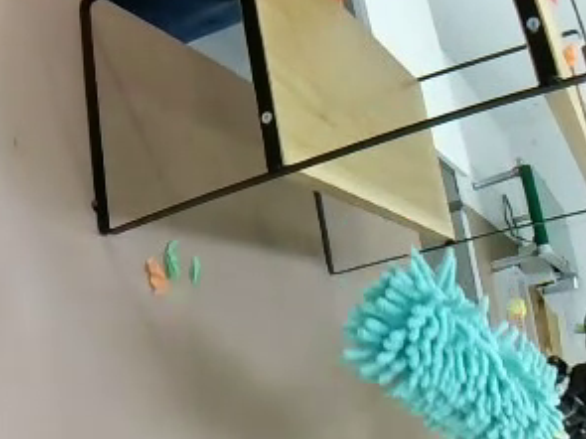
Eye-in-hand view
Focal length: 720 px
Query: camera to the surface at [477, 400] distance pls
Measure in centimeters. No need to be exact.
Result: about 52 centimeters
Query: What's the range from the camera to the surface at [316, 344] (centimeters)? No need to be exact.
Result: about 80 centimeters
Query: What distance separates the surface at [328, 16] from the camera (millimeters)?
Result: about 614 millimeters
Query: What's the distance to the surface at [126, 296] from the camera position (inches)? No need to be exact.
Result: about 21 inches
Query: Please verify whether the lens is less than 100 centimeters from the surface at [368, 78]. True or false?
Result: true
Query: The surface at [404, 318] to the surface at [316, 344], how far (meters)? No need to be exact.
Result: about 0.33 meters
